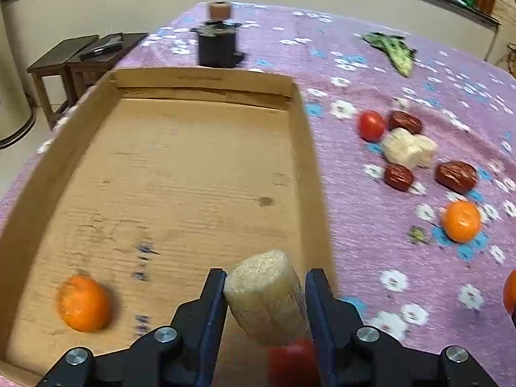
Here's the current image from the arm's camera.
Quick one: in the image, is the tomato @ 372,124 right of the cardboard tray @ 172,175 or left of it?
right

In the camera's frame, what displacement brings the beige cylindrical chunk @ 262,290 to where the cardboard tray @ 172,175 is? Give left/right, up/down and forward/back. Give it in cm. A rough figure will do. Use signs: + is right and up and forward.
(-7, 5, 13)

compared to the tomato @ 372,124, is the beige cylindrical chunk closer to or farther from the camera?
closer

From this view, does the beige cylindrical chunk appear wider than 6 centimetres? True or false?
False.

